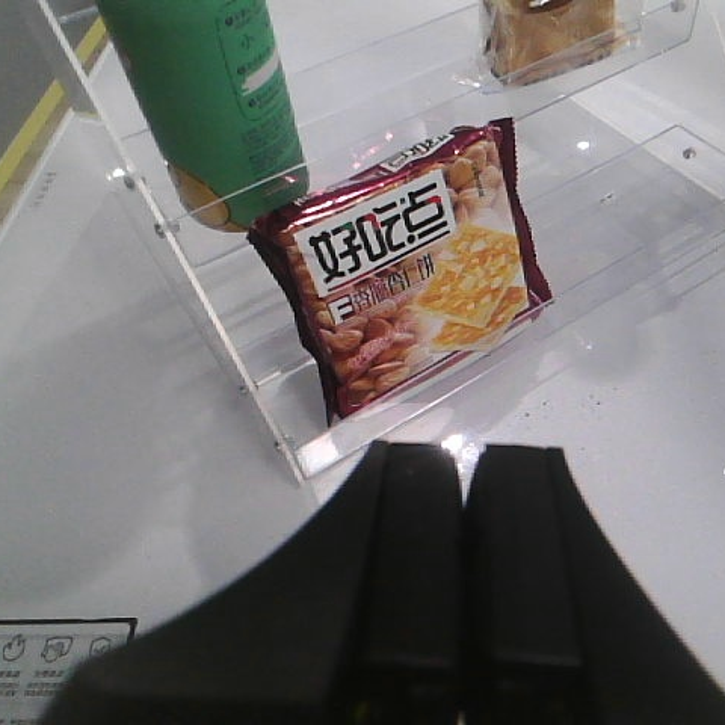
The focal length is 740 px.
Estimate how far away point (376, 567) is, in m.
0.083
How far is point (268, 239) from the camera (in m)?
0.337
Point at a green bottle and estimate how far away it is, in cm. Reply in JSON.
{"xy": [200, 59], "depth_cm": 30.2}
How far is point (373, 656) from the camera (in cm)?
7.1
